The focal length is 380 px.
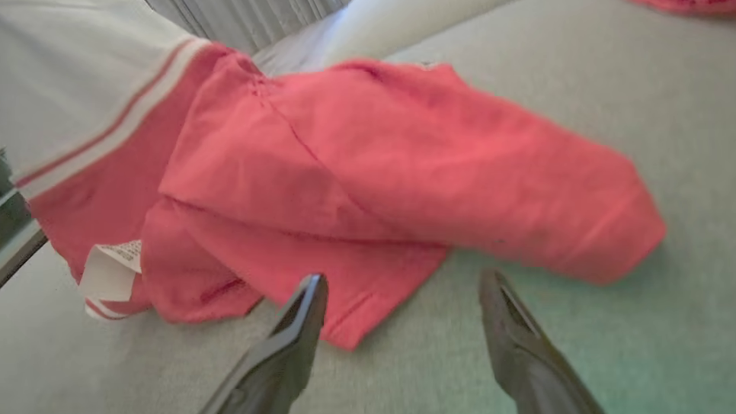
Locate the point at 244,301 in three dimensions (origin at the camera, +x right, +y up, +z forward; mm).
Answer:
(-64, -49, 195)

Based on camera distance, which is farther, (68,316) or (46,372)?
(68,316)

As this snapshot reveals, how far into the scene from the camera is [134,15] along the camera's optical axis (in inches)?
10.45

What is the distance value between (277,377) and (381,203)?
82mm

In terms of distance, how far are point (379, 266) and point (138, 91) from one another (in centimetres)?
19.1

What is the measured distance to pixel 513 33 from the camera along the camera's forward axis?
11.55 inches

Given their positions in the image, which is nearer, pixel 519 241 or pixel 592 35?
pixel 519 241

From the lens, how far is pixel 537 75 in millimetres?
228

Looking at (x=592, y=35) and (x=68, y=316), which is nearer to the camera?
(x=592, y=35)

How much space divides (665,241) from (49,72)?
1.094 feet

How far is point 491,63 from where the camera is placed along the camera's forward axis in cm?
26.6

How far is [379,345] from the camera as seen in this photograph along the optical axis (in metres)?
0.148

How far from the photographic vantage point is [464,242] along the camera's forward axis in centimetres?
13.8

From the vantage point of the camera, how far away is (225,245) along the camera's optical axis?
7.07 inches

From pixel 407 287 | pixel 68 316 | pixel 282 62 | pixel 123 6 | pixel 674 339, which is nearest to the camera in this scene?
pixel 674 339

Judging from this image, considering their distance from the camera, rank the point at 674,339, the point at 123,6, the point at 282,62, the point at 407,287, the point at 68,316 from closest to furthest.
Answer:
1. the point at 674,339
2. the point at 407,287
3. the point at 123,6
4. the point at 68,316
5. the point at 282,62

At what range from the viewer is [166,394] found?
7.32 inches

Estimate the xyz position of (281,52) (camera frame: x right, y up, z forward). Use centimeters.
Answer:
(-67.5, 120.5, 318.1)

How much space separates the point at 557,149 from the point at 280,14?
158.34 inches

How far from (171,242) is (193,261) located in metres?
0.014

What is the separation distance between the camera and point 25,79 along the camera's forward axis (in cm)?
24.3

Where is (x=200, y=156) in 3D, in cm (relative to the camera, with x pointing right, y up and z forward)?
(-8.1, 2.4, 19.3)

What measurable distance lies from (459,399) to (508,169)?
0.274 feet
